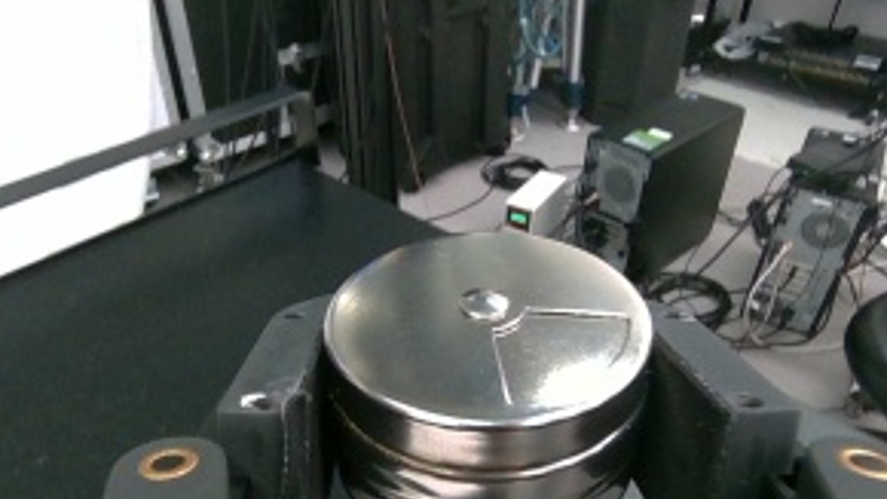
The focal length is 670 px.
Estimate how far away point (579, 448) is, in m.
0.07
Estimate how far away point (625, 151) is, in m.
1.42
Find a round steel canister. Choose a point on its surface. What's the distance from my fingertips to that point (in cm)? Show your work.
Where the fingertips would meet: at (468, 360), depth ≈ 11.2 cm
Round steel canister: at (490, 326), depth ≈ 7.8 cm
Ahead = object depth - fingertip depth = 7.8 - 11.2 = -3.4 cm
Right of the fingertips ≈ 0.0 cm
Down from the fingertips ≈ -0.7 cm
Straight-line distance = √(ahead² + right² + down²) = √((-3.4)² + 0.0² + (-0.7)²) = 3.5 cm
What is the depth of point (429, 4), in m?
1.70
